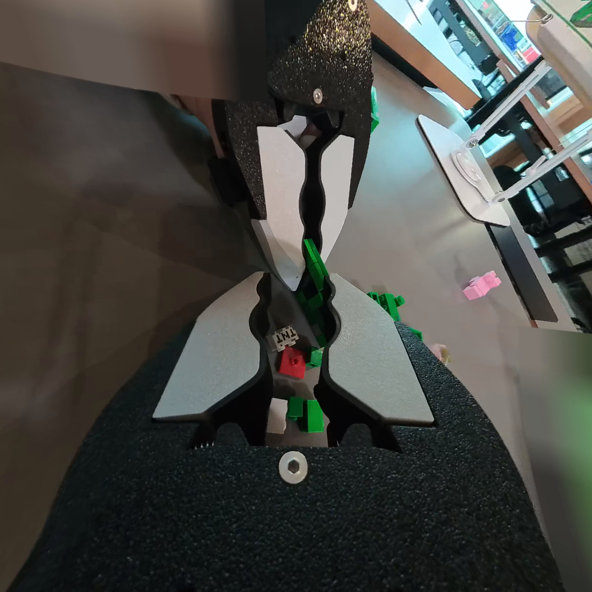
closest between pixel (332, 25) and pixel (84, 163): pixel (332, 25)
depth reading for pixel (109, 274) (inches): 5
lens-to-pixel (495, 30) distance (inches): 122
pixel (386, 366) distance from lens (inches): 3
pixel (39, 195) camera range (inches): 5
depth to pixel (139, 100) (inches): 7
